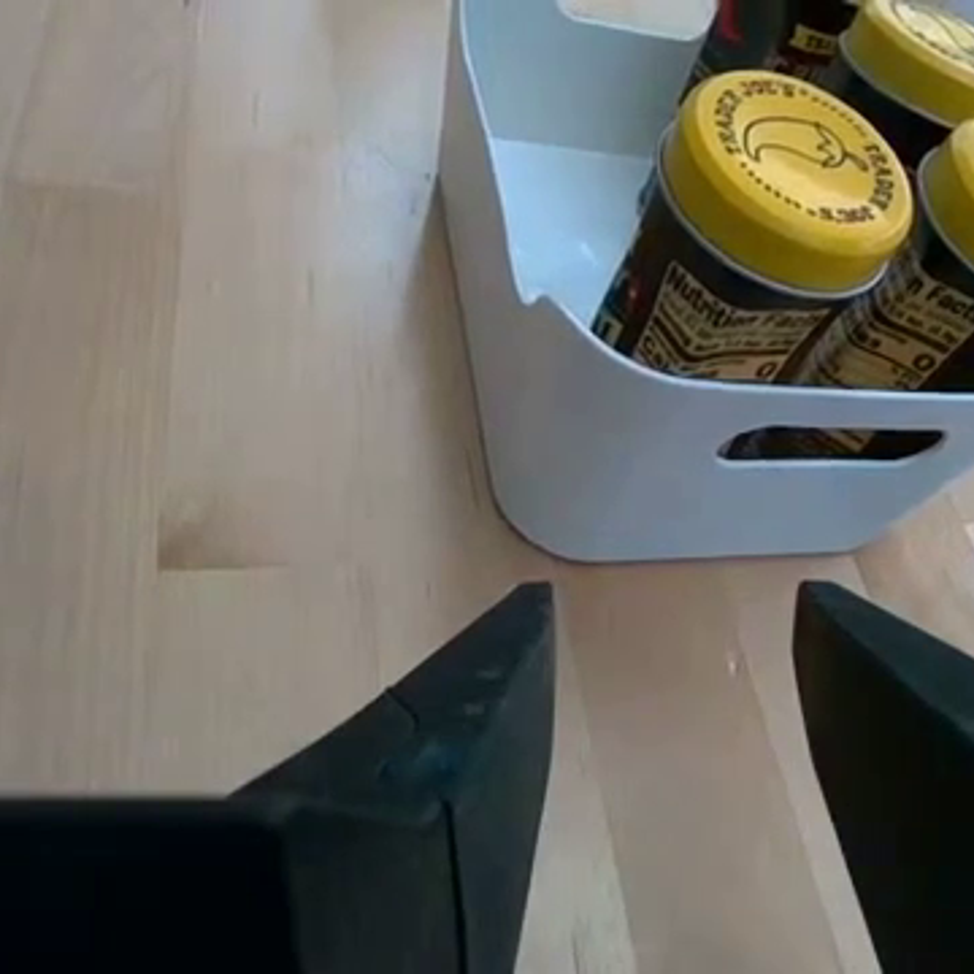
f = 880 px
<question>The white tray at <537, 431> — how far ahead of the fingertips along the approach axis?</question>
<answer>9.4 cm.</answer>
<question>Which way should the end effector shift to line up with the white tray at <537, 431>, left or right?</question>
<answer>Left.</answer>
